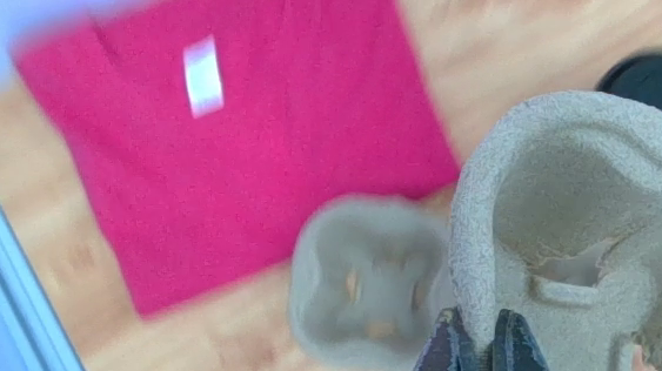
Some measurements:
In camera coordinates, the point at x=470, y=120 has a depth of five hundred fifty-four millimetres.
The point at x=98, y=147 is at a depth of five hundred ninety millimetres.
The point at x=635, y=223 is at a depth of one hundred sixty millimetres.
The point at x=159, y=6 lies at roughly six hundred thirteen millimetres from the camera.
The real-world distance between the point at x=635, y=223 and the point at x=261, y=1 is approximately four hundred seventy-three millimetres.
The depth of the point at x=261, y=1 is five hundred ninety-six millimetres.
The point at x=64, y=362 has a depth from the camera of six hundred nine millimetres.
